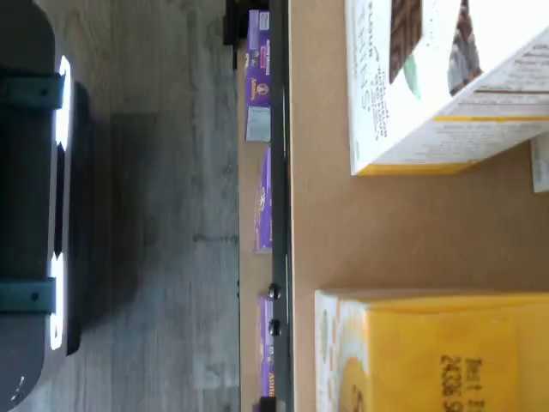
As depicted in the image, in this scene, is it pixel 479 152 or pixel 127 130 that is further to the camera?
pixel 127 130

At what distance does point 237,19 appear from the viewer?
877 millimetres

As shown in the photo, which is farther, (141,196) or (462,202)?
(141,196)

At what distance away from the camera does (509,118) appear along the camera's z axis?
6.45 inches

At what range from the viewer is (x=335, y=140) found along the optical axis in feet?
0.842

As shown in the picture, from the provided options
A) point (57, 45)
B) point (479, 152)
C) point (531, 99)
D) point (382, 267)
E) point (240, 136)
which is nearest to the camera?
point (531, 99)

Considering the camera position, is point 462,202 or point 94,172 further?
point 94,172

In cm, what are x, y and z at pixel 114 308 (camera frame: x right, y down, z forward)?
(-30.1, 16.7, 93.5)

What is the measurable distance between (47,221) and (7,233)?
46 millimetres

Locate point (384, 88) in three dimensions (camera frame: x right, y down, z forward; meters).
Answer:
(0.039, -0.048, 0.197)

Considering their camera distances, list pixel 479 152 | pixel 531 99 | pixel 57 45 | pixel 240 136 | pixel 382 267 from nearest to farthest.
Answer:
pixel 531 99 → pixel 479 152 → pixel 382 267 → pixel 57 45 → pixel 240 136

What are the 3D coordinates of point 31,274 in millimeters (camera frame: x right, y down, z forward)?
(-292, 68, 607)

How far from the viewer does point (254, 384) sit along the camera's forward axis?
2.874ft

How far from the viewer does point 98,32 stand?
995 mm

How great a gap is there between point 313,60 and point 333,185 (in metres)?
0.064

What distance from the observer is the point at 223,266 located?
38.12 inches

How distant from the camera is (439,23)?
0.483 ft

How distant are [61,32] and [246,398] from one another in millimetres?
756

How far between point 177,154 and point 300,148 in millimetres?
765

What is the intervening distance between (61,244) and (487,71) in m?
0.640

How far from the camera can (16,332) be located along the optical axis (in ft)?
1.959

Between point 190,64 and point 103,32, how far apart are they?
0.173 metres

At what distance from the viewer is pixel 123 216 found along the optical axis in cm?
95.8
